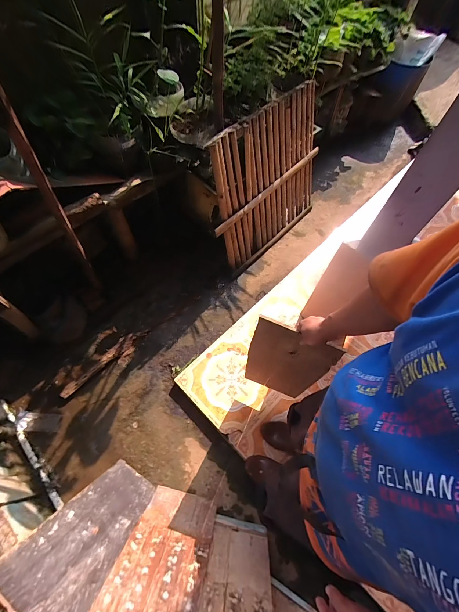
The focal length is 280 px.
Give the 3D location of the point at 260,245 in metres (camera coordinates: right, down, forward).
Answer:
(0.198, -0.384, 1.764)

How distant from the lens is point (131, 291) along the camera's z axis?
1.851m

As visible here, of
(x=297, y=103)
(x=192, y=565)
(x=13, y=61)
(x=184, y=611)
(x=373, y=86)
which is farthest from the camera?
(x=373, y=86)

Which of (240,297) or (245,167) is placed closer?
(245,167)

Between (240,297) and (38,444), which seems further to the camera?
(240,297)

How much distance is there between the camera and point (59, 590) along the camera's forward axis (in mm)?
721

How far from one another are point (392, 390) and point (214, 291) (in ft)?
4.581

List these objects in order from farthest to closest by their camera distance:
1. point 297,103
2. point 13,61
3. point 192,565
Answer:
point 297,103, point 13,61, point 192,565

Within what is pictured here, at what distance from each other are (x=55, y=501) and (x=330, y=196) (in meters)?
2.366

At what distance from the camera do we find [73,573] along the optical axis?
30.28 inches

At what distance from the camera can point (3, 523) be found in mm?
900

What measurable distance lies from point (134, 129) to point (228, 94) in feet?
1.714

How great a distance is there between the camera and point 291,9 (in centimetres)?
107.1

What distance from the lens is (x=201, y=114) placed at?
123.5cm

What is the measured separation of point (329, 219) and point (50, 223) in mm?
1700

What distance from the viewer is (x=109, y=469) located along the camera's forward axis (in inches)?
45.86

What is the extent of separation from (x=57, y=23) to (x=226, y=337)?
1.344m

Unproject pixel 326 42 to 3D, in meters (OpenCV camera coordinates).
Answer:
(0.446, -1.205, 1.263)

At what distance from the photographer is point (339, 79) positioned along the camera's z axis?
1.602 metres

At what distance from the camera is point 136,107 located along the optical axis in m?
1.188

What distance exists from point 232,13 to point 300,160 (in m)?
0.763

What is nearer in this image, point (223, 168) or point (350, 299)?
point (223, 168)

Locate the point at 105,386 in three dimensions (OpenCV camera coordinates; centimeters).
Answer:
(-61.1, 39.8, 136.3)
